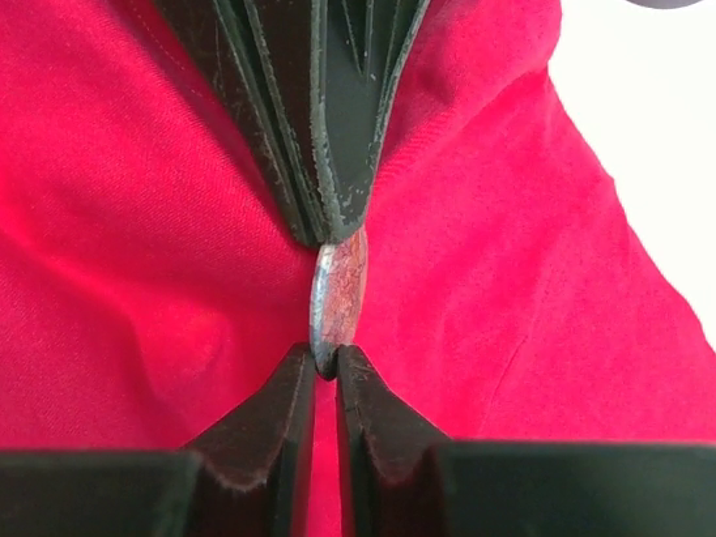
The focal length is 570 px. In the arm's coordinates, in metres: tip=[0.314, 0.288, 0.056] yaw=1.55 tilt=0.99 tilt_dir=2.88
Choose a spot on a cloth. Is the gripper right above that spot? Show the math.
Cloth: at (47, 238)
Where the gripper would land: (280, 352)
Gap right in the picture ~ -0.072 m
Gap up in the picture ~ 0.034 m
Picture right, in the arm's axes = (cos(yaw), sin(yaw)) = (cos(1.55), sin(1.55)) = (0.021, 1.000)
Picture up, in the arm's axes = (-sin(yaw), cos(yaw)) = (-1.000, 0.021)
Move = gap right * picture right + gap up * picture up = -0.072 * (0.021, 1.000) + 0.034 * (-1.000, 0.021) = (-0.036, -0.071) m
New position = tip + move = (0.314, 0.288) + (-0.036, -0.071) = (0.278, 0.217) m
Length of the move = sqrt((-0.036)**2 + (-0.071)**2) = 0.080 m
Lined up (within 0.02 m)? 0.080 >= 0.02, so no
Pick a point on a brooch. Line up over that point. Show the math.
Brooch: at (337, 303)
Where the gripper would land: (280, 352)
Gap right in the picture ~ -0.001 m
Gap up in the picture ~ 0.014 m
Picture right, in the arm's axes = (cos(yaw), sin(yaw)) = (cos(1.55), sin(1.55)) = (0.021, 1.000)
Picture up, in the arm's axes = (-sin(yaw), cos(yaw)) = (-1.000, 0.021)
Move = gap right * picture right + gap up * picture up = -0.001 * (0.021, 1.000) + 0.014 * (-1.000, 0.021) = (-0.014, -0.001) m
New position = tip + move = (0.314, 0.288) + (-0.014, -0.001) = (0.300, 0.287) m
Length of the move = sqrt((-0.014)**2 + (-0.001)**2) = 0.014 m
Lined up already (within 0.02 m)? 0.014 < 0.02, so yes
